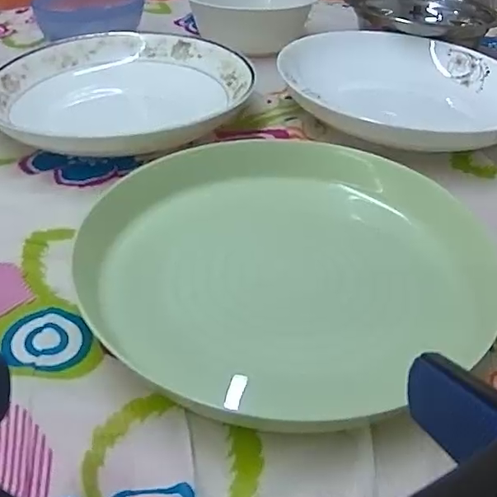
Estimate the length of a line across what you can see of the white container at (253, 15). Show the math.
Physical size: about 9.3 cm
Edge pixels: (193, 16), (308, 16)
Apparent size = 308 - 193 = 115 px
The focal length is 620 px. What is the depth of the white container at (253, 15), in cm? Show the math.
Depth = focal length * physical size / apparent size = 620 * 9.3 / 115 = 50.1 cm
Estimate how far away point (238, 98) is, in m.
0.375
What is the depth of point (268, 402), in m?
0.208
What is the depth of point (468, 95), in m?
0.427
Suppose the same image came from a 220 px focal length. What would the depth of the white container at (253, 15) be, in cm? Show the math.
Depth = focal length * physical size / apparent size = 220 * 9.3 / 115 = 17.8 cm
